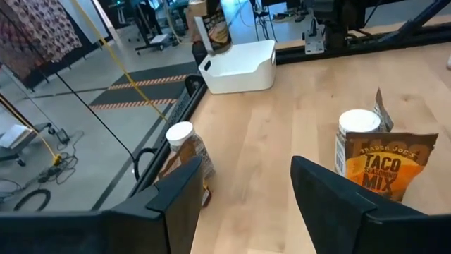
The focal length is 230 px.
Imagine wiping the image blank with a sideways stroke beginning at the left border. Does the packet at x=385, y=154 vanish ahead of the centre point?
No.

Taking error as where the robot ended minus where it should be, in image x increasing rightward: if it should be at the round white lid at x=180, y=130 but ended at the packet at x=385, y=154, is the error positive or negative?
Positive.

